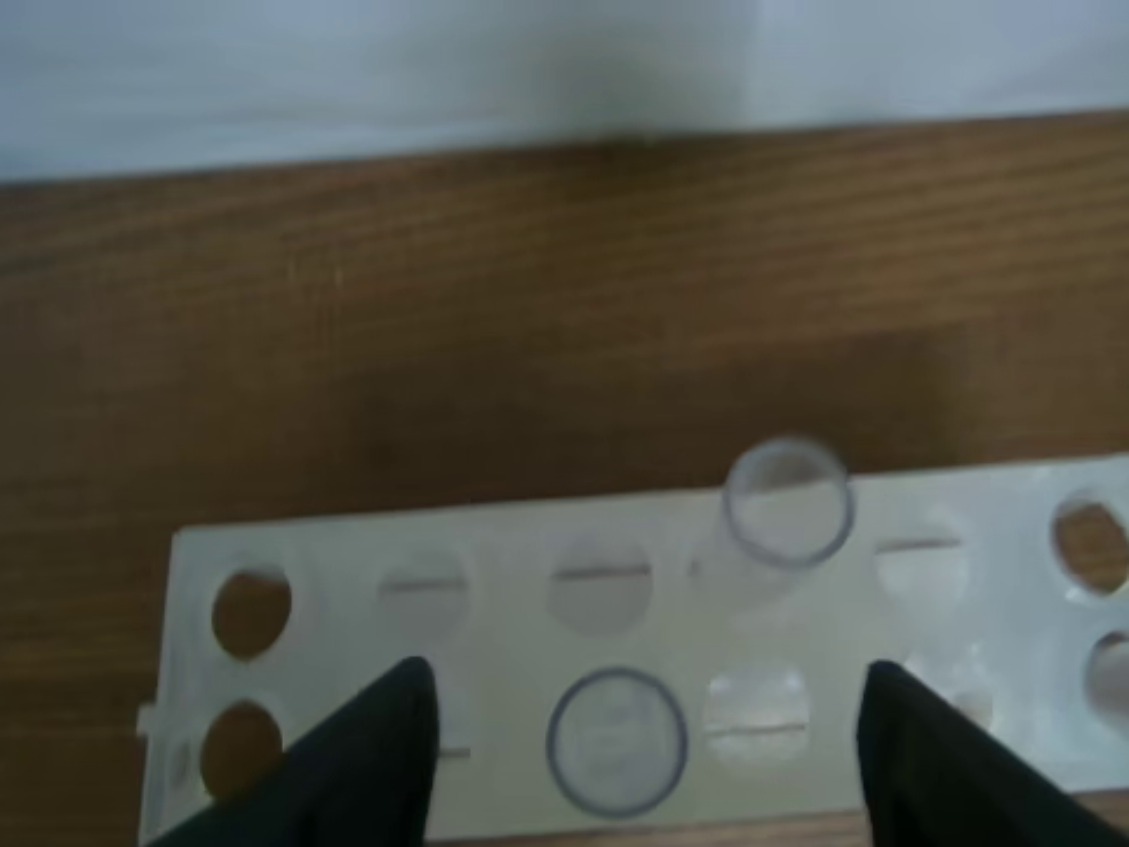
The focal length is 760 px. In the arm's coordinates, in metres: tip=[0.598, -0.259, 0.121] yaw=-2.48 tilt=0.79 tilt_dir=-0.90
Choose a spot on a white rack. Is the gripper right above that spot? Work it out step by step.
White rack: pixel (513, 554)
Where the gripper would land: (648, 702)
Gap right in the image ≈ -0.025 m
Gap up in the image ≈ 0.025 m
Image right, in the arm's axes = (cos(yaw), sin(yaw)) = (cos(-2.48), sin(-2.48)) = (-0.789, -0.614)
Image up, in the arm's axes = (-sin(yaw), cos(yaw)) = (0.614, -0.789)
Move = gap right * image right + gap up * image up = -0.025 * (-0.789, -0.614) + 0.025 * (0.614, -0.789) = (0.035, -0.004) m
Target = tip + move = (0.598, -0.259) + (0.035, -0.004) = (0.633, -0.263) m
Length of the move = sqrt(0.035^2 + (-0.004)^2) = 0.035 m
Lined up (within 0.02 m)? 0.035 >= 0.02, so no
